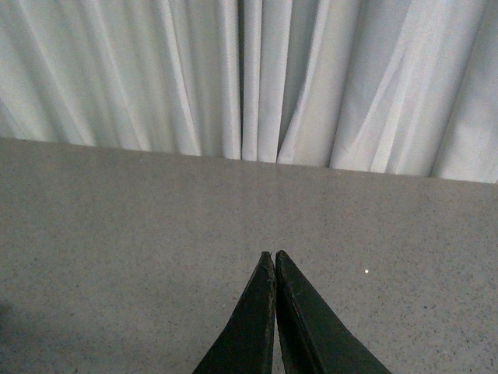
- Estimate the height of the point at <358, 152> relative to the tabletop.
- Approx. 1.8 inches
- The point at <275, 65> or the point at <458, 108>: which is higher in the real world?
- The point at <275, 65>
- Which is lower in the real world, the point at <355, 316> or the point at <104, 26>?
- The point at <355, 316>
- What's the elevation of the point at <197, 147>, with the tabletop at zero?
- Approx. 0.7 inches
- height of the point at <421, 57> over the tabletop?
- Approx. 8.2 inches
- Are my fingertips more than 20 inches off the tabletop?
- No
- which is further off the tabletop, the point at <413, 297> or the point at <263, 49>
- The point at <263, 49>
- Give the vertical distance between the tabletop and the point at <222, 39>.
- Approx. 9.0 inches
